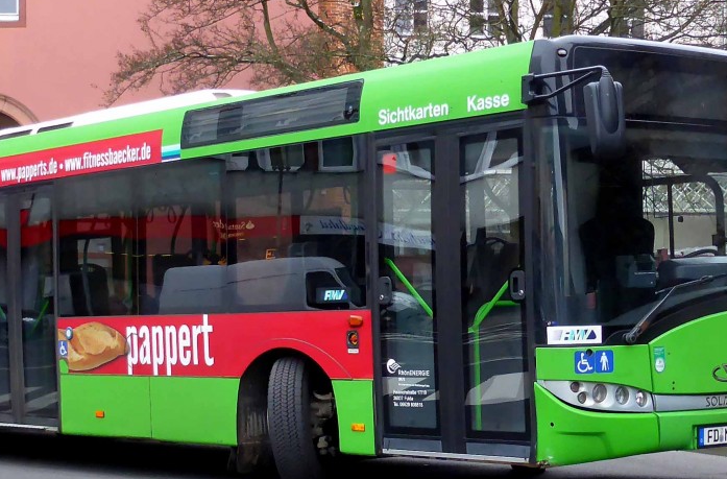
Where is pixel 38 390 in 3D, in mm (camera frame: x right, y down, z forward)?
(-2907, 1353, 13243)

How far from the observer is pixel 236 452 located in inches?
454

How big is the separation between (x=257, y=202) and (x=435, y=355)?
2.06m

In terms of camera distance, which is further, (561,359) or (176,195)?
(176,195)

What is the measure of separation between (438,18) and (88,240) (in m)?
11.0

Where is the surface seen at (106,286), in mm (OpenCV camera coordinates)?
(-2155, 395, 12466)

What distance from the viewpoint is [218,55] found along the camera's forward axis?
24.5 meters

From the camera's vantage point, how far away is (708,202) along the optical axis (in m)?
9.76

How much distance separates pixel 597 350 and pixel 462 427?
3.43 ft

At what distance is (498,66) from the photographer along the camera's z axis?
9.53m

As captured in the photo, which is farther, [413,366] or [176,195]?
[176,195]

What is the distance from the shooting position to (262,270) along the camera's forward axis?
35.9 ft

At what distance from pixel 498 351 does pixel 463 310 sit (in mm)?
366

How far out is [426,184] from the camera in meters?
9.87

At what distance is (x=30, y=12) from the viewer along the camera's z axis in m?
29.4

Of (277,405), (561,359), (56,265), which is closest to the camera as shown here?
(561,359)

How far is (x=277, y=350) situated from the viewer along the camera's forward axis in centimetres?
1095

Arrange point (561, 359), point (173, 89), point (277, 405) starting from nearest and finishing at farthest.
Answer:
point (561, 359), point (277, 405), point (173, 89)

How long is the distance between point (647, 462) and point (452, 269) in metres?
4.05

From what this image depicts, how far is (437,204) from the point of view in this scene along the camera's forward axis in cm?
977

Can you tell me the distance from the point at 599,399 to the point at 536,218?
3.78 feet

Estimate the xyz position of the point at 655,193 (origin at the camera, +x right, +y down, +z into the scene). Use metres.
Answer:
(1.82, -0.29, 9.43)

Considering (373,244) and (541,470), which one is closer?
(373,244)
